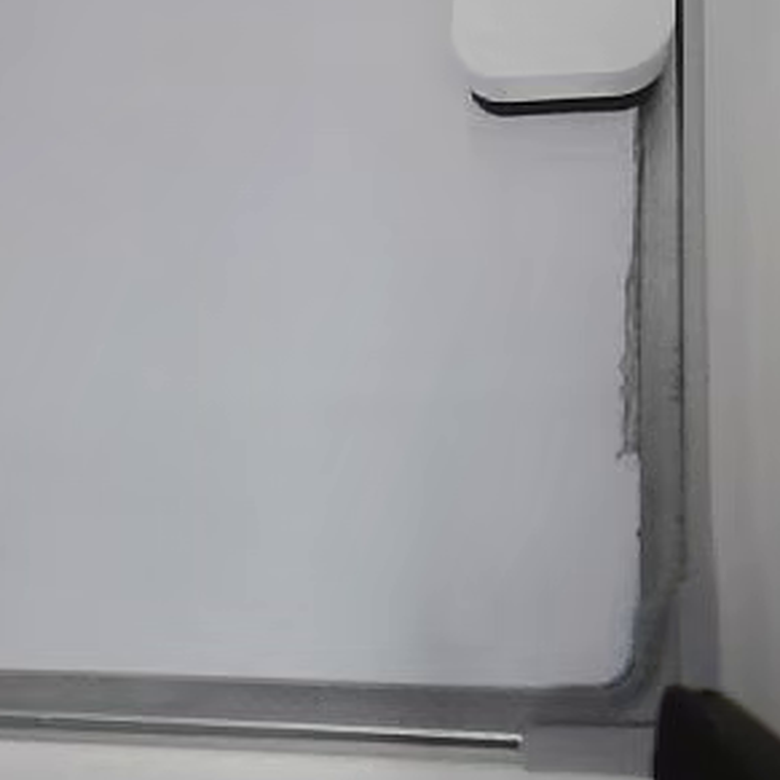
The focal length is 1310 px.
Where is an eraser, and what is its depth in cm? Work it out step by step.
Pixel: (558, 9)
Edge pixels: (454, 14), (676, 14)
Span in the image = 676 - 454 = 222 px
True span: about 6.2 cm
Distance = focal length * true span / span in the image = 1310 * 6.2 / 222 = 36.6 cm
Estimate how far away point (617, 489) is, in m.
0.344
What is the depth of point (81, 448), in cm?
38.8
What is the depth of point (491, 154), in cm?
38.7
